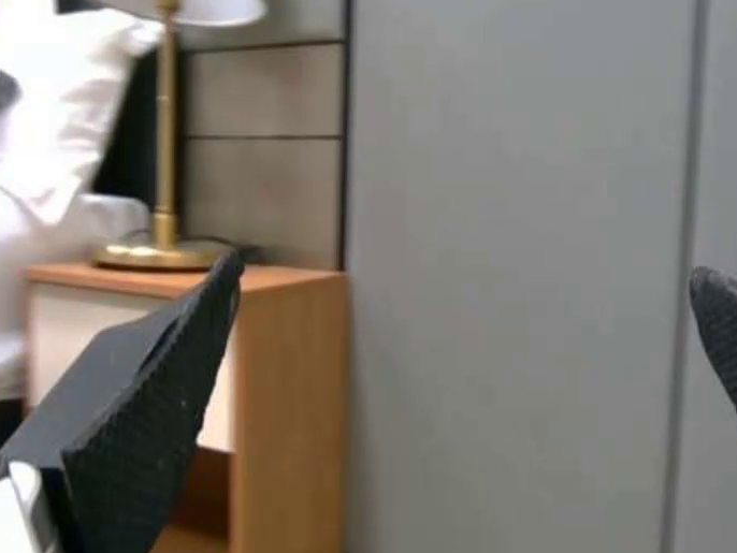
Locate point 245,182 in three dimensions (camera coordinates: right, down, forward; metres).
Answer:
(-0.230, -0.133, 1.034)

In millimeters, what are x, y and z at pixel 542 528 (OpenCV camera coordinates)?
(282, 309, 818)

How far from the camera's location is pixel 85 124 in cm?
97.7

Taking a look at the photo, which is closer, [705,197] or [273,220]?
[705,197]

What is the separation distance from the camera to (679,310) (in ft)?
2.364

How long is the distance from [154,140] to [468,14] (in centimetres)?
63.9

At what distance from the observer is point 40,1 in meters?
1.091

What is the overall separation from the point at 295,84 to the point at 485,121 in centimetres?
35.5

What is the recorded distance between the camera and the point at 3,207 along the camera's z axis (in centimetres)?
81.7

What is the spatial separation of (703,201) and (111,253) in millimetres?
865

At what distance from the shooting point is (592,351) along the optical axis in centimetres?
77.4

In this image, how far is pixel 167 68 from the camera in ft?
2.946

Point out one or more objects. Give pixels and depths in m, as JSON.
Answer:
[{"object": "brass-stemmed lamp", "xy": [164, 110], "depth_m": 0.905}]

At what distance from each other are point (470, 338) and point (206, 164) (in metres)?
0.578

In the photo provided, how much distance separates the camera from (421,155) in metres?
0.880

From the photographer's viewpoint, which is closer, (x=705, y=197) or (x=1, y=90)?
(x=705, y=197)

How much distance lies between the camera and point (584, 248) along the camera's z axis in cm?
77.3
